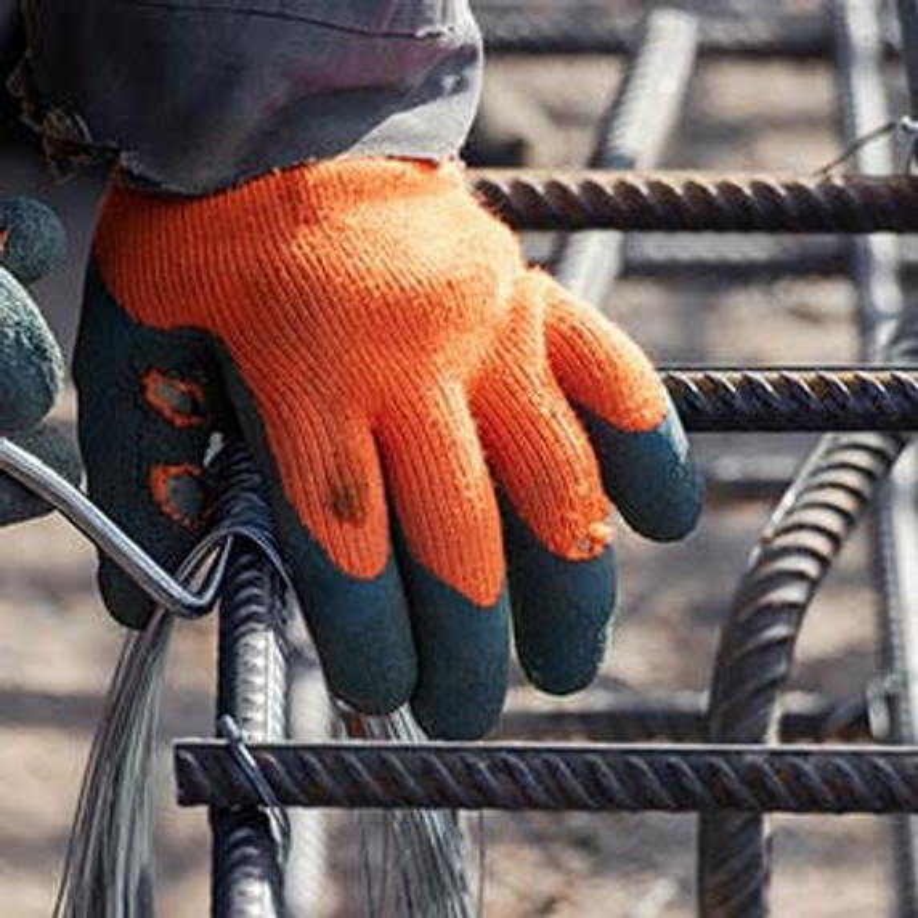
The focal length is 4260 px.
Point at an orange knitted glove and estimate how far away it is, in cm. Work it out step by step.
Location: (381, 421)
Endpoints: (101, 214), (612, 594)
Span in pixels = sqrt((612 - 101)^2 + (594 - 214)^2) = 637 px
Physical span ≈ 17.5 cm
Depth = focal length * physical span / span in pixels = 4260 * 17.5 / 637 = 117.0 cm
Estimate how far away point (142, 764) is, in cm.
118.1
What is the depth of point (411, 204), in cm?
121.4
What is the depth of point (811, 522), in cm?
151.8
